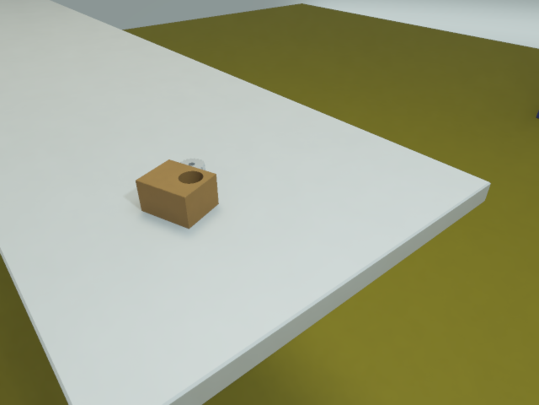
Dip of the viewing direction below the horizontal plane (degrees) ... 34 deg
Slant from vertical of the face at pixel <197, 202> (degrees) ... 0 deg
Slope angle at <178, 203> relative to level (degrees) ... 90 deg
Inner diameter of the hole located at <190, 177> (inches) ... 1 in
